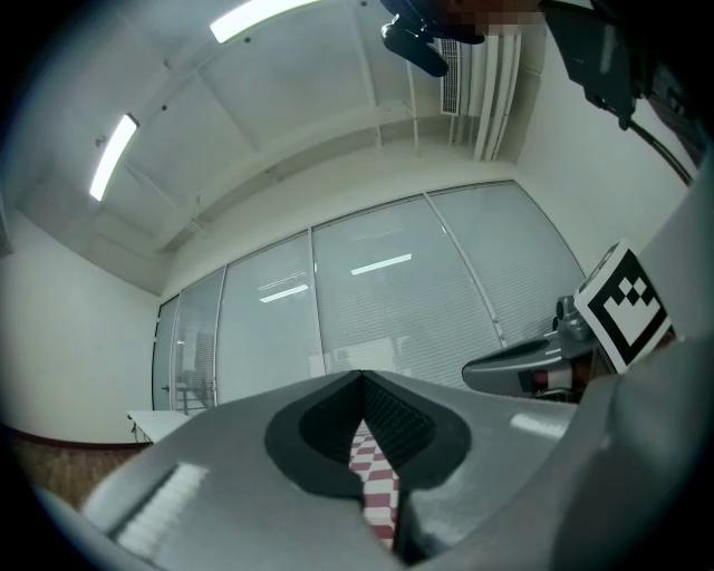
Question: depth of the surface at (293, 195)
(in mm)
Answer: It's roughly 1662mm from the lens.

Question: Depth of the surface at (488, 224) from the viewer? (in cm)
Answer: It's about 104.1cm away.

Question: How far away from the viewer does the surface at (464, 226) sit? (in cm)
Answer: 107.8cm or so.

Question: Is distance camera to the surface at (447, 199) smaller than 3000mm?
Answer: yes

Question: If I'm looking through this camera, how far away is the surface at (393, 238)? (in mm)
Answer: About 1171mm.

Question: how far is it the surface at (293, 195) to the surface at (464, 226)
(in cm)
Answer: Just about 169.7cm.

